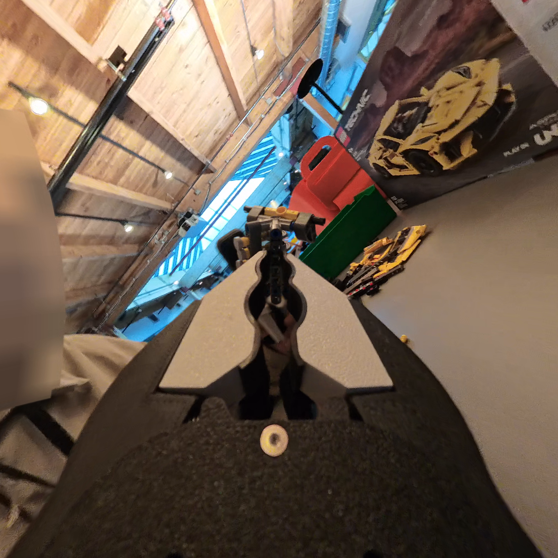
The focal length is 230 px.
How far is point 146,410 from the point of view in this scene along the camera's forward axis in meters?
0.059

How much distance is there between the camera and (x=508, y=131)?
0.977 ft

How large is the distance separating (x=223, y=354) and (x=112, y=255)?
5.291 meters

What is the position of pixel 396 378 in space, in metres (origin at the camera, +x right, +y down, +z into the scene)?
(0.033, 0.028, 0.066)

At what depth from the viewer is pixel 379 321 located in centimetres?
8.5

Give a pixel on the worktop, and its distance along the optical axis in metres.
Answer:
[483, 271], 0.233 metres

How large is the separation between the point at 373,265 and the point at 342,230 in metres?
0.200

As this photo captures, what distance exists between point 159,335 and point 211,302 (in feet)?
0.072

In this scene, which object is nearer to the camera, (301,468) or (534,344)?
(301,468)

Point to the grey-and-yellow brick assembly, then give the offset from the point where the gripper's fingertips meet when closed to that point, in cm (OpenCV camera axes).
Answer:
(273, 225), offset (-0.3, -1.7, -1.1)

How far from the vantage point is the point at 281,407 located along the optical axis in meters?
0.358

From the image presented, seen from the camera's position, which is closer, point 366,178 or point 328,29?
point 366,178

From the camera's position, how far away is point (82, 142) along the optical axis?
2303mm

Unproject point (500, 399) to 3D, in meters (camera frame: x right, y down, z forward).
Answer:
(0.136, 0.074, 0.144)

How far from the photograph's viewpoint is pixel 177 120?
12.112 ft

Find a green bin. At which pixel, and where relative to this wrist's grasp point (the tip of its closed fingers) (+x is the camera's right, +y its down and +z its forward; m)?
(347,238), offset (0.182, -0.092, 0.468)

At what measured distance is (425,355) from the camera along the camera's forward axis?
0.215m

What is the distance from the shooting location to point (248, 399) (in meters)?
0.381

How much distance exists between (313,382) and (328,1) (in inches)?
203.40

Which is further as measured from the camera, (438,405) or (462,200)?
(462,200)
